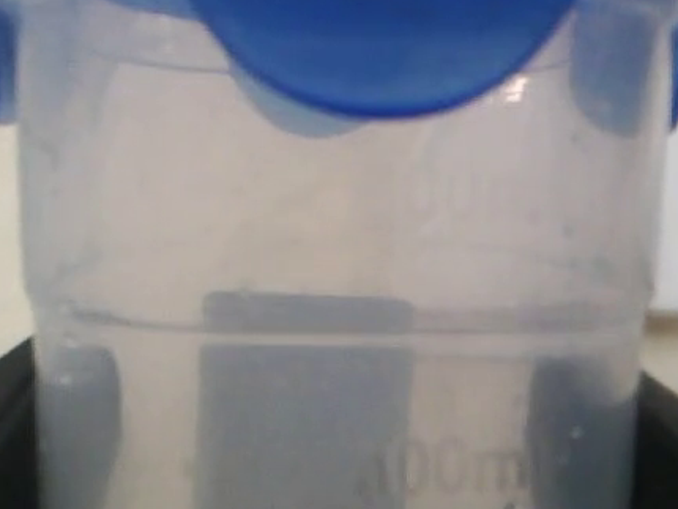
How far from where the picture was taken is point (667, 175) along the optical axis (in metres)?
0.31

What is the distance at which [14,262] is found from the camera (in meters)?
0.39

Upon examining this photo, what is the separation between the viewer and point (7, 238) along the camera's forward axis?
16.26 inches

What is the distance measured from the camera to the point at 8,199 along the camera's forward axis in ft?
1.48

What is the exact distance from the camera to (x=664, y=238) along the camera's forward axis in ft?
0.92

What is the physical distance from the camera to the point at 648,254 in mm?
276

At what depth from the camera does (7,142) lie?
0.53 meters
